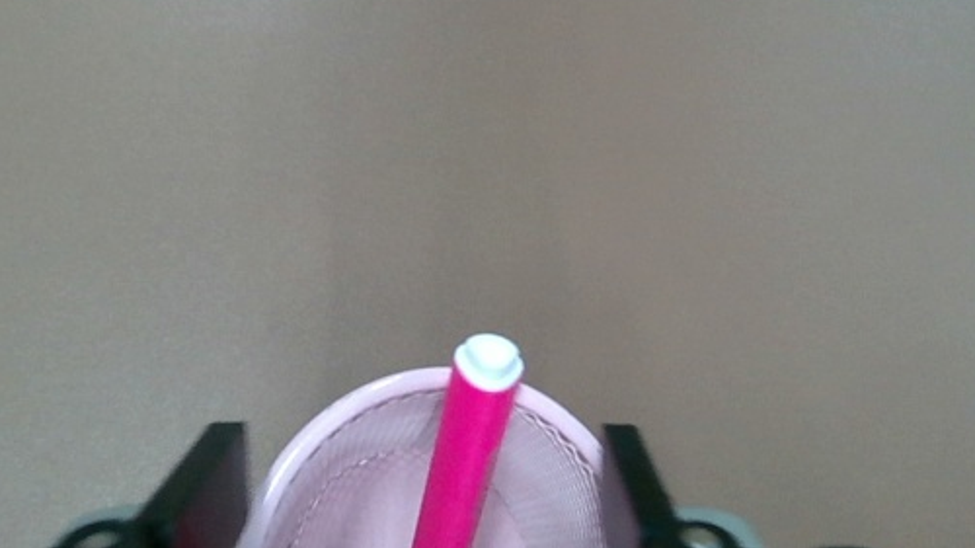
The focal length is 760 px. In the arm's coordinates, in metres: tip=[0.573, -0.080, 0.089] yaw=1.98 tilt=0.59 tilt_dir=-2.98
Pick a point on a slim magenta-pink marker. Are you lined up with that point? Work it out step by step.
Slim magenta-pink marker: at (459, 490)
Where the gripper would land: (403, 482)
Error right in the image ≈ 0.010 m
Error up in the image ≈ -0.007 m
Image right, in the arm's axes = (cos(yaw), sin(yaw)) = (cos(1.98), sin(1.98)) = (-0.398, 0.917)
Image up, in the arm's axes = (-sin(yaw), cos(yaw)) = (-0.917, -0.398)
Move = error right * image right + error up * image up = 0.010 * (-0.398, 0.917) + (-0.007) * (-0.917, -0.398) = (0.002, 0.012) m
New position = tip + move = (0.573, -0.080) + (0.002, 0.012) = (0.575, -0.068) m
Length of the move = sqrt(0.002^2 + 0.012^2) = 0.012 m
Lined up (within 0.02 m)? 0.012 < 0.02, so yes
